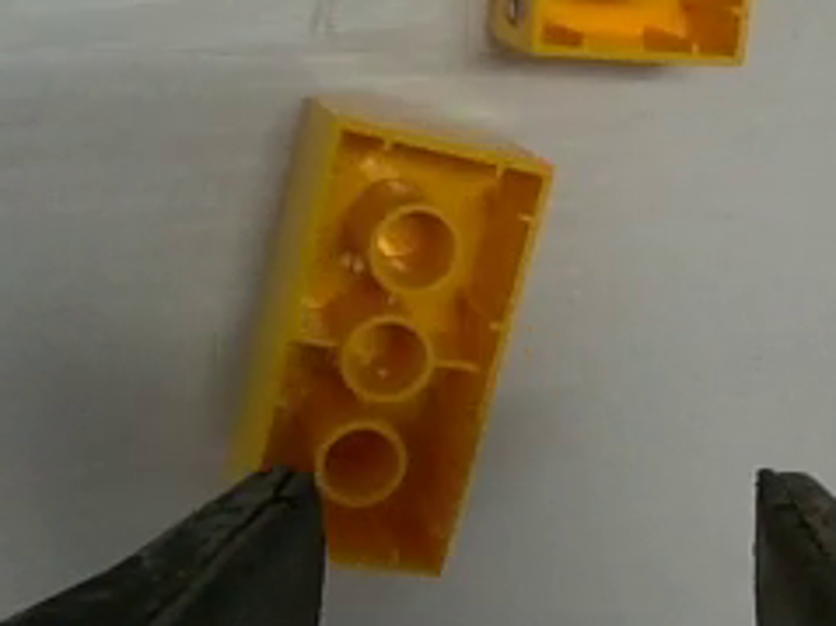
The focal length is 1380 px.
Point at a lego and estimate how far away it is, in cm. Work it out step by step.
Position in the image: (411, 218)
Endpoints: (260, 307), (499, 372)
Size in pixels = sqrt((499 - 260)^2 + (372 - 307)^2) = 248 px
Real size: about 3.5 cm
Distance from the camera = focal length * real size / size in pixels = 1380 * 3.5 / 248 = 19.5 cm
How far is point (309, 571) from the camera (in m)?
0.14
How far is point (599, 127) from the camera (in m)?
0.21
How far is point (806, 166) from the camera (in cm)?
22.8
